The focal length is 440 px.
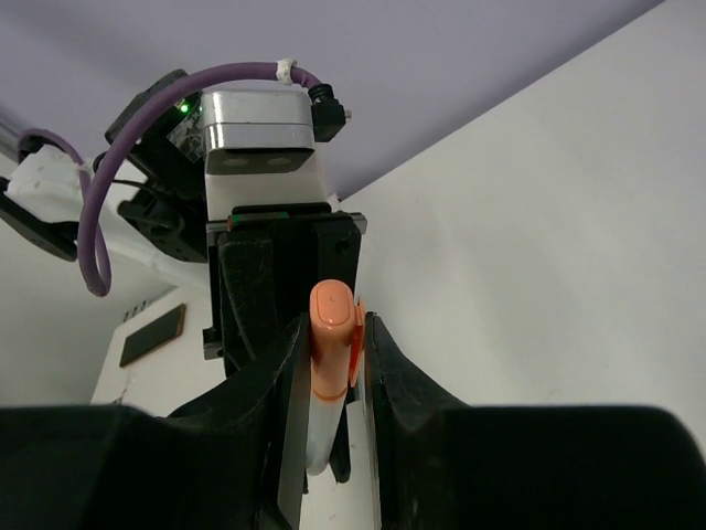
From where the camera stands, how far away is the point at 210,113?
0.161 metres

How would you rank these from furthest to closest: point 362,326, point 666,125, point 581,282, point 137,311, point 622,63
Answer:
point 137,311
point 622,63
point 666,125
point 581,282
point 362,326

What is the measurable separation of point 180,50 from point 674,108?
578 millimetres

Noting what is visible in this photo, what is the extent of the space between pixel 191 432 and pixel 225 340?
190 mm

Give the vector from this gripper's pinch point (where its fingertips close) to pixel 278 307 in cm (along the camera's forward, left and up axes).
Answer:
(5.5, 3.1, 0.1)

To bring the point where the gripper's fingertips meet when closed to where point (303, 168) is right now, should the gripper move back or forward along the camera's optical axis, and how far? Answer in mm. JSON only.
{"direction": "forward", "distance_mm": 56}

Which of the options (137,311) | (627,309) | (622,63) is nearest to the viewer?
(627,309)

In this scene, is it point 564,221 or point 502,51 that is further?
point 502,51

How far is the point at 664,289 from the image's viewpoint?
0.360 meters

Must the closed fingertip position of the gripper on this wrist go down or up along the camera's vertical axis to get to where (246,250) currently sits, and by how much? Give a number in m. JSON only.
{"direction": "up", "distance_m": 0.027}

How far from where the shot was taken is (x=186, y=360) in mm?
700

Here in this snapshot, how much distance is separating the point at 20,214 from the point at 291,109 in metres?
0.397

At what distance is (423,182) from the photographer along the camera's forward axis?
609mm

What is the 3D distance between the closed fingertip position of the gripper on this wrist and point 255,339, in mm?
64

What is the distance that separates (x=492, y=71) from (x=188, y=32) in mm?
423

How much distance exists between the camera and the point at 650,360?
340 millimetres

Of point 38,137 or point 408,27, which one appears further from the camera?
point 408,27

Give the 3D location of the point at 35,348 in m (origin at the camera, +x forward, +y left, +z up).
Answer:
(0.990, 0.734, -0.184)

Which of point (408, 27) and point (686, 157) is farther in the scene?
point (408, 27)

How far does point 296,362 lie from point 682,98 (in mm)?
529

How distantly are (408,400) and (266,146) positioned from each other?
0.403 ft

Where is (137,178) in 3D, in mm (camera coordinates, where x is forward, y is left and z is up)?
(328, 165, 68)

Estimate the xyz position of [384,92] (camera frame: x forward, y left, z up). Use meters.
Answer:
(0.644, -0.043, 0.261)

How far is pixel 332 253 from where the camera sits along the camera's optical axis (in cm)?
20.4

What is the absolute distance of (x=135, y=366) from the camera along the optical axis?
2.594 feet

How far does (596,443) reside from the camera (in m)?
0.032

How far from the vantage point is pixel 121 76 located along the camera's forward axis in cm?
56.4
